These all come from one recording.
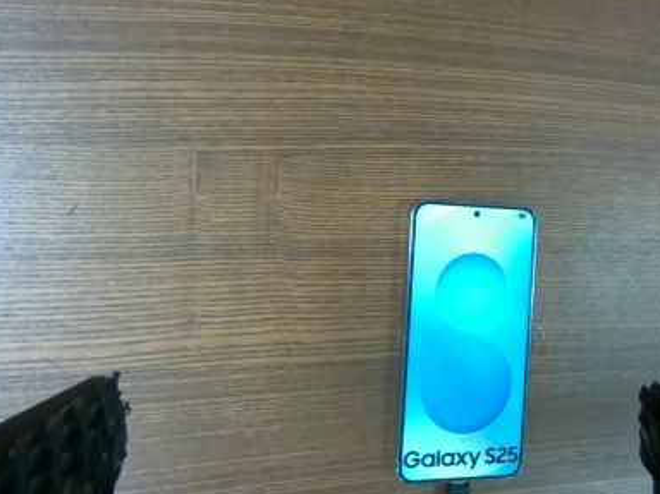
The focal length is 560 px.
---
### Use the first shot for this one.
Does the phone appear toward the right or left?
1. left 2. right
2

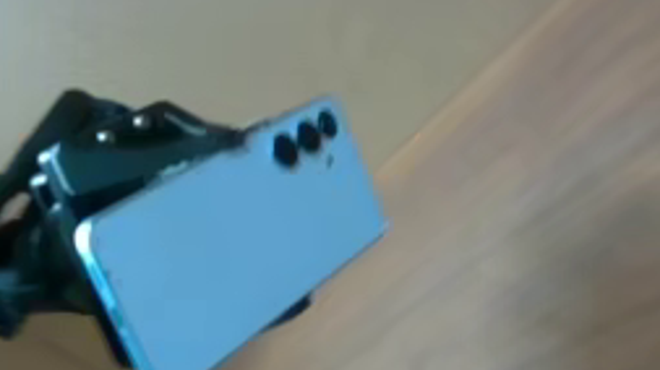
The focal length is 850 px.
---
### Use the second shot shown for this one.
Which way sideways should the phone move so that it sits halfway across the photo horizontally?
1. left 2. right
2

